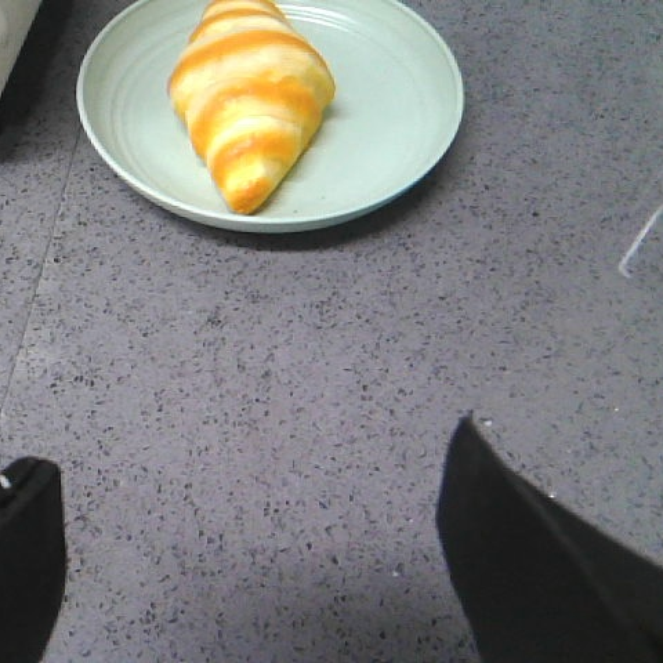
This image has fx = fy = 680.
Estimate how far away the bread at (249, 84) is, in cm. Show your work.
Actual size ≈ 7.7 cm
Opposite edges: (198, 154), (293, 27)
Size in pixels = √((293 - 198)² + (154 - 27)²) = 159 px
Depth = focal length · actual size / size in pixels = 680 · 7.7 / 159 = 32.9 cm
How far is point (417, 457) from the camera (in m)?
0.268
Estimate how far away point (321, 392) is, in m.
0.284
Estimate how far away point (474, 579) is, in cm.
10.0
